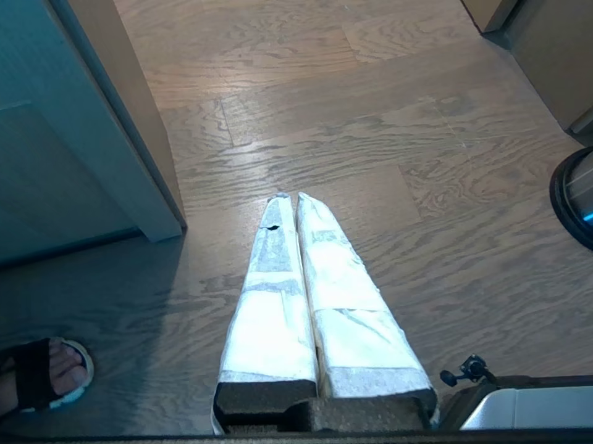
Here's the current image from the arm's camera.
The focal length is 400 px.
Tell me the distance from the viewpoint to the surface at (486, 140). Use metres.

I'd say 0.869 m.

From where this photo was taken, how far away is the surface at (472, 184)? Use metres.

Roughly 0.829 m.

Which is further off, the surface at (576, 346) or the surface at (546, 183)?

The surface at (546, 183).

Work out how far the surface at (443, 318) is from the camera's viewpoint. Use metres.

Roughly 0.724 m.

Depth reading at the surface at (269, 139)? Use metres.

The surface at (269, 139) sits about 0.850 m away.

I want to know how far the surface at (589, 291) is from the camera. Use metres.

The depth is 0.755 m.

